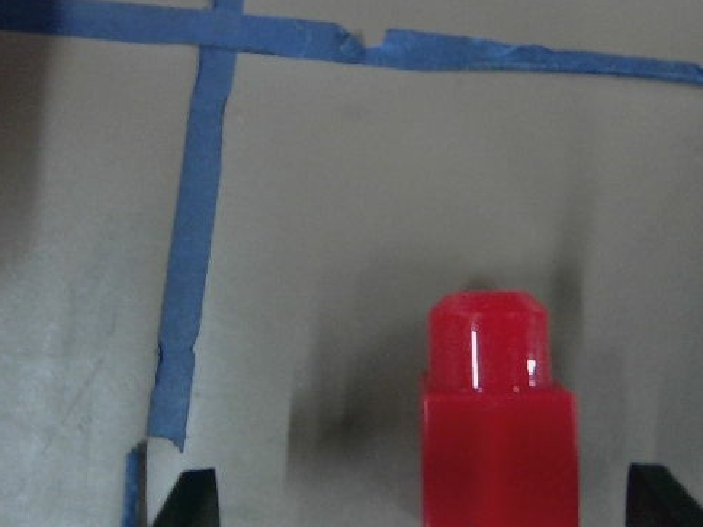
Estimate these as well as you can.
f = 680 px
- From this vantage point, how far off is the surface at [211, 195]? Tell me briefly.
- Close to 6.8 inches.
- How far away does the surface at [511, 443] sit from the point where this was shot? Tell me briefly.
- 5.4 inches, roughly.
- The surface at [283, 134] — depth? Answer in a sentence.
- I'd estimate 6.7 inches.
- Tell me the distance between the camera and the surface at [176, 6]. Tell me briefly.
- About 6.8 inches.
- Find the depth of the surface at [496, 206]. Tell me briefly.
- Estimated at 6.6 inches.
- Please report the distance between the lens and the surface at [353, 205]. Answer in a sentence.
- I'd say 6.7 inches.
